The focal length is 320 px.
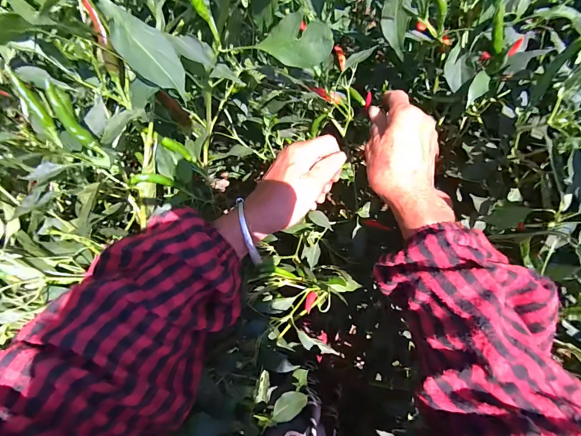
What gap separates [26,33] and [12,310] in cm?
20.9

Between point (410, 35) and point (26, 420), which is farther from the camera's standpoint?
point (410, 35)

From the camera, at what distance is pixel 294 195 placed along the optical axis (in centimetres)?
28.2

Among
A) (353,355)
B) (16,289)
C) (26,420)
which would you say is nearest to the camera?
(26,420)

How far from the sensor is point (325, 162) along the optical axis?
12.29 inches

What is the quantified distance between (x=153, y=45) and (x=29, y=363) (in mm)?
207

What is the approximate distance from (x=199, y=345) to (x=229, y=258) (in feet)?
0.27

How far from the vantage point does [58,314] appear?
220 mm

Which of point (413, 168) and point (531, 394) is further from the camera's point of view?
point (413, 168)

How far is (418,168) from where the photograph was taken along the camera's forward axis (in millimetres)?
290

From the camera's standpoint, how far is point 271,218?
279 mm

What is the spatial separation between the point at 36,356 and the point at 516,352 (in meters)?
0.30

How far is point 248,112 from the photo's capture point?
39.7 centimetres

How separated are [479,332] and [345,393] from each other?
1.681 ft

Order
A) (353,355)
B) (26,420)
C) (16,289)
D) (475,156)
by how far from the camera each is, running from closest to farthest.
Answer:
(26,420)
(16,289)
(475,156)
(353,355)

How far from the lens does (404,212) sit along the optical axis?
0.27 meters

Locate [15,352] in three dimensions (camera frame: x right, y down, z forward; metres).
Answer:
(-0.177, 0.086, 0.204)

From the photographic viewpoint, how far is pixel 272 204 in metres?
0.28

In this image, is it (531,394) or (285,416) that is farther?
(285,416)

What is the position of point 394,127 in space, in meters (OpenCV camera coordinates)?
(0.097, -0.085, 0.295)

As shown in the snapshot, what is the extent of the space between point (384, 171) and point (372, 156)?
0.02m

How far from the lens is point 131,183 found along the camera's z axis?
0.806 feet

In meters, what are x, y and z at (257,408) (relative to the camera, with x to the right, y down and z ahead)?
(-0.031, 0.181, 0.301)
